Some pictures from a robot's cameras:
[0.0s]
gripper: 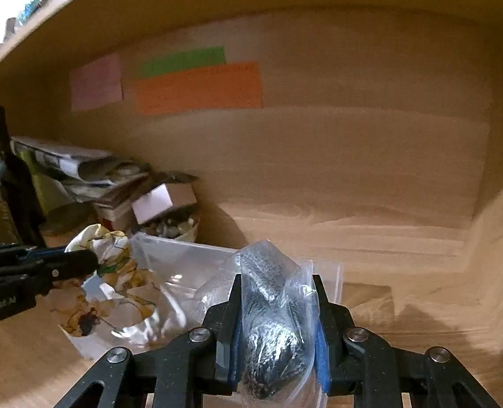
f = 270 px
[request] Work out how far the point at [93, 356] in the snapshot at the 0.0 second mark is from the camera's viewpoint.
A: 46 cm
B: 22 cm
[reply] B
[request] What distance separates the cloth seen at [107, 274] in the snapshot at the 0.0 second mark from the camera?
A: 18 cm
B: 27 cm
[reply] A
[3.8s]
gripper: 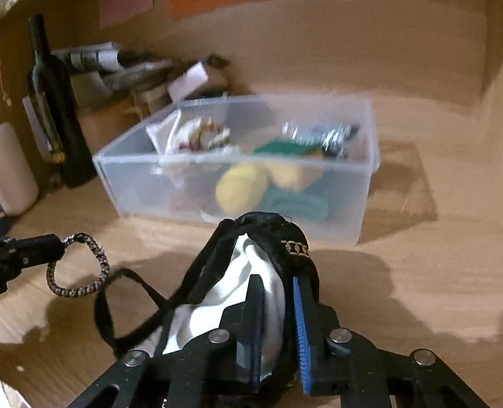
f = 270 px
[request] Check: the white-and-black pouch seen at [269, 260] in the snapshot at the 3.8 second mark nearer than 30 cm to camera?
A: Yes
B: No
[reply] A
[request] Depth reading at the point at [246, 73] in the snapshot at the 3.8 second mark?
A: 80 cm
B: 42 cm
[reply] B
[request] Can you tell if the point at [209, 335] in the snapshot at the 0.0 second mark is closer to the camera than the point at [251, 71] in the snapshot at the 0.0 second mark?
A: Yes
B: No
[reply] A
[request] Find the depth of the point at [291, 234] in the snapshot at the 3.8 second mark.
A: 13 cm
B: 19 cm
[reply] A
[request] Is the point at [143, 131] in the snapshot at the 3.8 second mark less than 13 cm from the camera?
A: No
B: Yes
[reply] A
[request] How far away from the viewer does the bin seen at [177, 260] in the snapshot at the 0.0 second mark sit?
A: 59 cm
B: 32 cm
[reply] B
